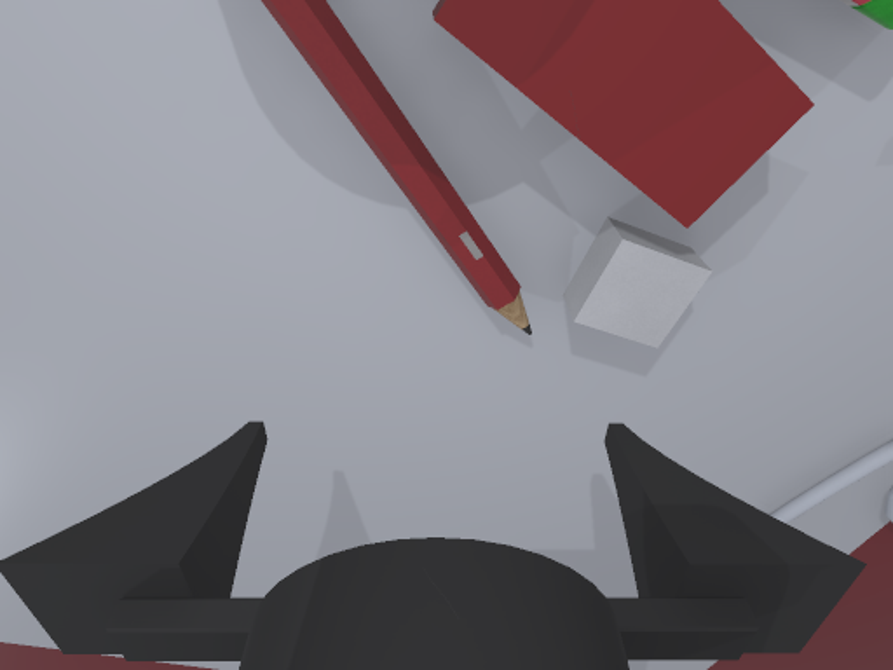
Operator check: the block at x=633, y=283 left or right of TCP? Pretty sure it's right.
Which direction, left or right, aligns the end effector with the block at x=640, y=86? Going by the photo, right.
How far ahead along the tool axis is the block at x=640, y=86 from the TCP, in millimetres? I'd say 22 mm.
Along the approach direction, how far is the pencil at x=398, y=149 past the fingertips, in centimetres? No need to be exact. About 3 cm, forward only.
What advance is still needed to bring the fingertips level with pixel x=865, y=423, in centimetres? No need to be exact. Pixel x=865, y=423 is 4 cm ahead.
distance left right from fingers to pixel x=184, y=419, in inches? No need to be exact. Probably 3 in to the left.
